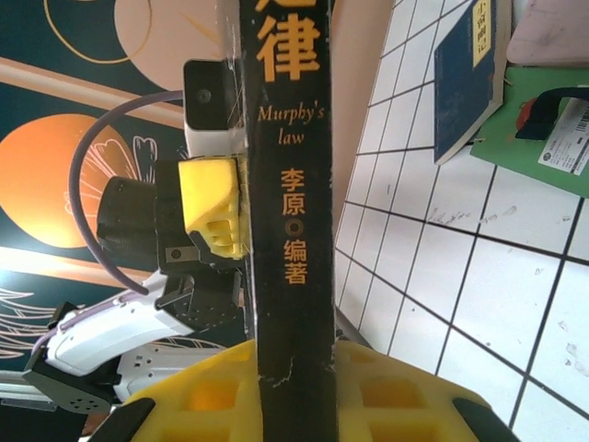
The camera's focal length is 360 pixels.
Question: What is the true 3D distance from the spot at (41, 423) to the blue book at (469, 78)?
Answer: about 755 millimetres

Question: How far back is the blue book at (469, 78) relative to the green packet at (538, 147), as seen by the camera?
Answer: about 104 millimetres

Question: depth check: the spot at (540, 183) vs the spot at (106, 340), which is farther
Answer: the spot at (106, 340)

